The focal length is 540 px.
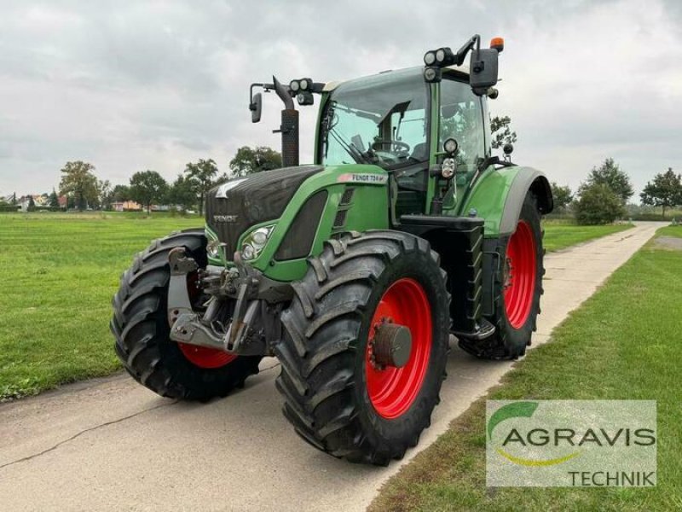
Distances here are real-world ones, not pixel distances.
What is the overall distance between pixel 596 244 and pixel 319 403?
24.1 meters

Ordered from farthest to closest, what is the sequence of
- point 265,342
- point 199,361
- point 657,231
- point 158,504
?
point 657,231 → point 199,361 → point 265,342 → point 158,504

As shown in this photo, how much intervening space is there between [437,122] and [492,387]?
2274 mm

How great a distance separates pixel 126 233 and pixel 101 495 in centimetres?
3015

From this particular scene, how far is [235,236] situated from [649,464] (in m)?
2.85

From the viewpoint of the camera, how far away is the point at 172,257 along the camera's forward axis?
373 centimetres

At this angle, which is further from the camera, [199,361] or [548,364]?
[548,364]

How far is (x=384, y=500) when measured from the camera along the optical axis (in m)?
2.83

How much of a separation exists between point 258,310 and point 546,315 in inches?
214

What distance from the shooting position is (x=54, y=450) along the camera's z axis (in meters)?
3.44

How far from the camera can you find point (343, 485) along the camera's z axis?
3004 mm

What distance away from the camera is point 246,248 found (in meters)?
3.42

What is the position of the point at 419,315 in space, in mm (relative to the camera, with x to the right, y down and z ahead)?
(545, 410, 3713)

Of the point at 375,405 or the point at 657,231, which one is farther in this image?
the point at 657,231

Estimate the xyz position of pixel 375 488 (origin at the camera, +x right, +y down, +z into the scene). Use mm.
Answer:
(190, 1281, 2961)

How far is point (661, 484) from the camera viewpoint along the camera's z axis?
2.92m

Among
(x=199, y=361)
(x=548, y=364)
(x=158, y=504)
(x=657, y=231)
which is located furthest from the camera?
(x=657, y=231)

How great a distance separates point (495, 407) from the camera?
4059 mm

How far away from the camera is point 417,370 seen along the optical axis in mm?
3697

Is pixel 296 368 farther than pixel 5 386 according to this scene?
No

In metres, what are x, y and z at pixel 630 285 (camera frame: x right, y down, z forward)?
(5.48, 0.56, 10.17)

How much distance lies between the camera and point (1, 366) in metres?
4.95

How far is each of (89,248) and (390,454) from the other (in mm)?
18480
